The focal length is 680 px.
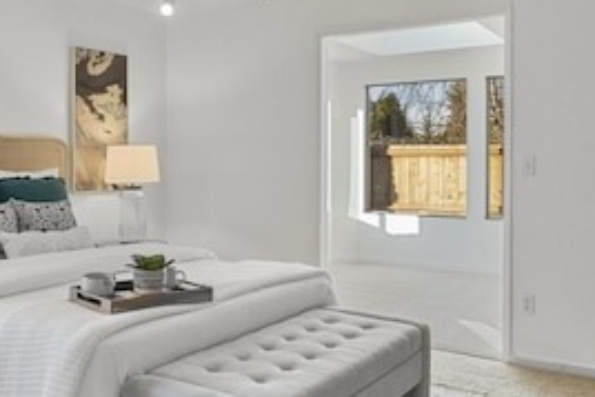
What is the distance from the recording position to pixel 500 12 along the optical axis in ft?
13.8

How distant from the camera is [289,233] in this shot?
5169 millimetres

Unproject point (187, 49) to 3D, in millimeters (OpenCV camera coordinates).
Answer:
(-931, -1251, 5545)

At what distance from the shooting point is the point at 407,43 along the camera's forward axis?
723 cm

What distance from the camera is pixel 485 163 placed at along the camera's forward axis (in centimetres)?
757

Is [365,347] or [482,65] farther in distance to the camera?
[482,65]

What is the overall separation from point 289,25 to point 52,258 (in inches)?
107

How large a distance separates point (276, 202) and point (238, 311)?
246 cm

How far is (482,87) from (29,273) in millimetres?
5836

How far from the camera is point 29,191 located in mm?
3825

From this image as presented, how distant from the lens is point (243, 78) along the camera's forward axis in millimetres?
5280

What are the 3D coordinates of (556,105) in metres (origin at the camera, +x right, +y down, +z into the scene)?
(1.49, -0.55, 4.07)

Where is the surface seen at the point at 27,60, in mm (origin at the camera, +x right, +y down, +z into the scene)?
(-1851, -944, 4436)

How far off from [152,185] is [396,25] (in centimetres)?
239

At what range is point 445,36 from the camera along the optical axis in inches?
263

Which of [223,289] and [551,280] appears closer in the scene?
[223,289]

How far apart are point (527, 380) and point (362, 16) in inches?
99.7

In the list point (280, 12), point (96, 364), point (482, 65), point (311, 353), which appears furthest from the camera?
point (482, 65)

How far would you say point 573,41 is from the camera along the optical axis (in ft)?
13.1

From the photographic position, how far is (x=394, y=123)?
8161 mm

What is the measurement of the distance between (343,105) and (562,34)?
440 cm

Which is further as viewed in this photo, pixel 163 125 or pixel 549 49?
pixel 163 125

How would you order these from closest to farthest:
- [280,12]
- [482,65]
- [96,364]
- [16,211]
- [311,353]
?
[96,364] → [311,353] → [16,211] → [280,12] → [482,65]
